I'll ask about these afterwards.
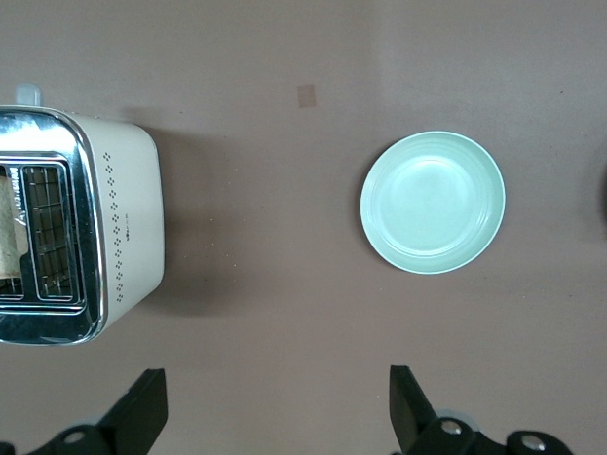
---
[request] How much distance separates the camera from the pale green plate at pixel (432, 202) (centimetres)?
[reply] Roughly 53.5cm.
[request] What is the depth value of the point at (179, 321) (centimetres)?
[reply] Roughly 58.6cm.
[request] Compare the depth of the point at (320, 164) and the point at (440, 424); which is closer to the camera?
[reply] The point at (440, 424).
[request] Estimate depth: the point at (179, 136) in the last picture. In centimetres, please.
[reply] Roughly 53.4cm.
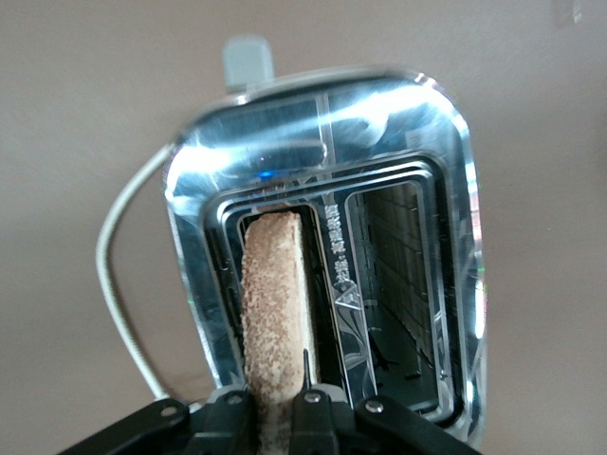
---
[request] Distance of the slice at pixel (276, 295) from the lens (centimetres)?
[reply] Roughly 13.5cm.
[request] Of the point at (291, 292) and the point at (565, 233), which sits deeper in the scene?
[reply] The point at (565, 233).
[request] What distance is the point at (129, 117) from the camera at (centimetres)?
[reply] Roughly 31.7cm.
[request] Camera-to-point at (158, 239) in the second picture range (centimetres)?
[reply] Roughly 34.5cm.
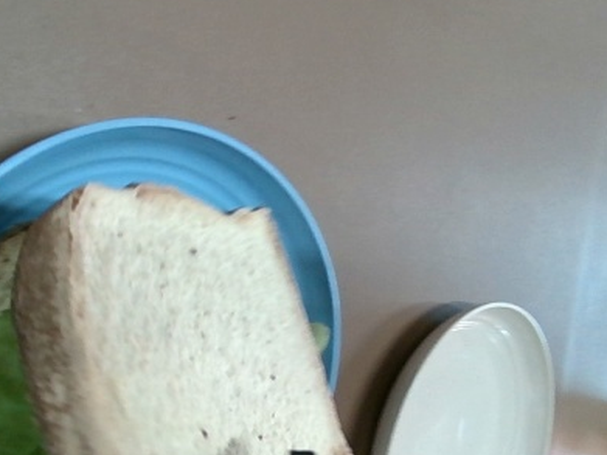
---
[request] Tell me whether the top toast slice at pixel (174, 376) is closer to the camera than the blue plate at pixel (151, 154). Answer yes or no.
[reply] Yes.
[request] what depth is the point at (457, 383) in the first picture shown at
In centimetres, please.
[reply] Roughly 59.2cm.
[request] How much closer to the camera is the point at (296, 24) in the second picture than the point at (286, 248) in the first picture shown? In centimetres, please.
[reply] 24.2cm.
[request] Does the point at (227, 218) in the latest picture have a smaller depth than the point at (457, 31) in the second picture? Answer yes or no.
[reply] Yes.
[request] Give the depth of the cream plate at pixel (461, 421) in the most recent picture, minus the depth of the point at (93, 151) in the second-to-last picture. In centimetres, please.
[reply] 11.0cm.
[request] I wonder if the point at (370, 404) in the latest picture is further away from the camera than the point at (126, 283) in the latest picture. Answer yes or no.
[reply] Yes.
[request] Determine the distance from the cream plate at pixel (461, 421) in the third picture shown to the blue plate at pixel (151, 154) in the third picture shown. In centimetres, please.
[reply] Roughly 30.9cm.
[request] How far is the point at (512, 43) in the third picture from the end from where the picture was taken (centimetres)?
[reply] Roughly 50.1cm.
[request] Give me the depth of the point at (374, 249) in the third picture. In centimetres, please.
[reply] Roughly 35.5cm.
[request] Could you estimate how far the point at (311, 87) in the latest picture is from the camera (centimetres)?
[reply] Roughly 31.1cm.
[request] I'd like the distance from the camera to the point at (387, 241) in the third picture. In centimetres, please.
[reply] Roughly 36.3cm.
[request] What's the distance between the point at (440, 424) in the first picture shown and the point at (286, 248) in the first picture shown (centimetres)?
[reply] Roughly 45.9cm.
